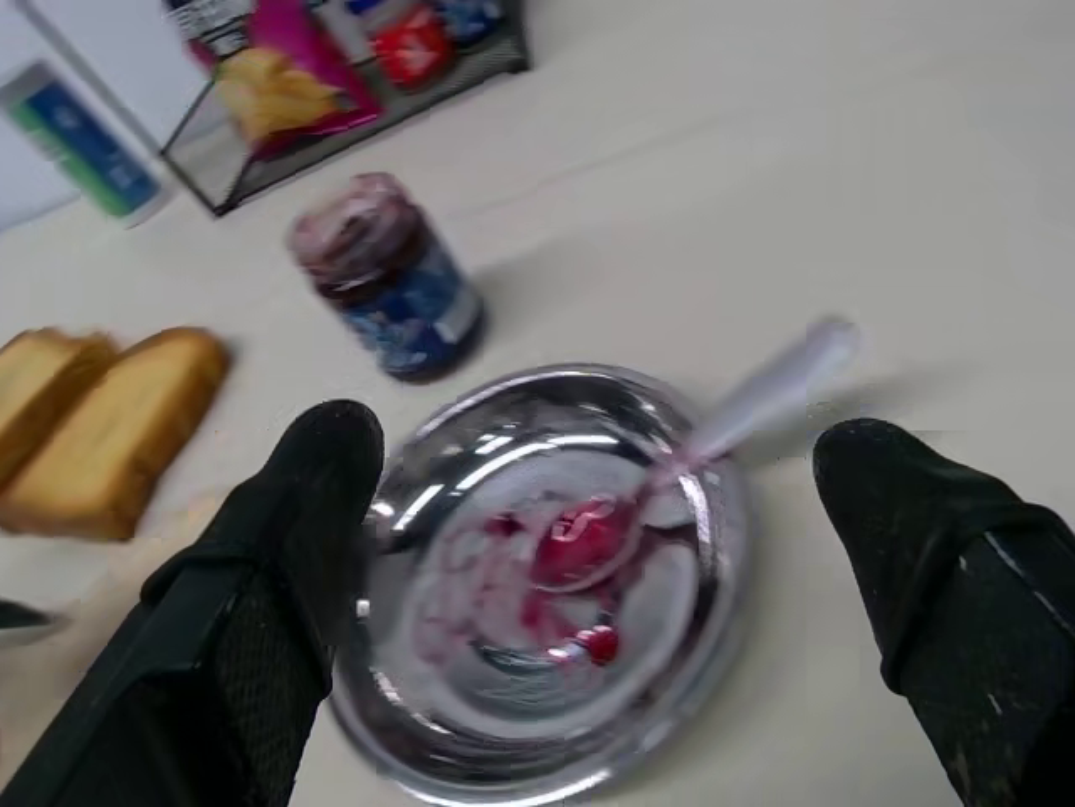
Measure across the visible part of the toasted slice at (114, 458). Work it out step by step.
Real span ≈ 13.0 cm
Opposite edges: (51, 533), (215, 340)
Span in the image = √((215 − 51)² + (533 − 340)²) = 253 px
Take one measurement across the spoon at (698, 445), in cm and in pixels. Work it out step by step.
Real span ≈ 13.6 cm
Opposite edges: (536, 587), (844, 319)
Span in the image = √((844 − 536)² + (587 − 319)²) = 408 px
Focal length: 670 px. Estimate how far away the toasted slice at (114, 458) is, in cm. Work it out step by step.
Depth = focal length × real span / span in the image = 670 × 13.0 / 253 = 34.4 cm
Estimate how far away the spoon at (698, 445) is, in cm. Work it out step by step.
Depth = focal length × real span / span in the image = 670 × 13.6 / 408 = 22.3 cm
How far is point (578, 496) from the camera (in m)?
0.225
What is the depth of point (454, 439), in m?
0.251
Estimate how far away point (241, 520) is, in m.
0.071
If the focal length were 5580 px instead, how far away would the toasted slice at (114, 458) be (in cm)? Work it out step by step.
Depth = focal length × real span / span in the image = 5580 × 13.0 / 253 = 286.7 cm
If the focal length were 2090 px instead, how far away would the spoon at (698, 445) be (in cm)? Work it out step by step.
Depth = focal length × real span / span in the image = 2090 × 13.6 / 408 = 69.7 cm
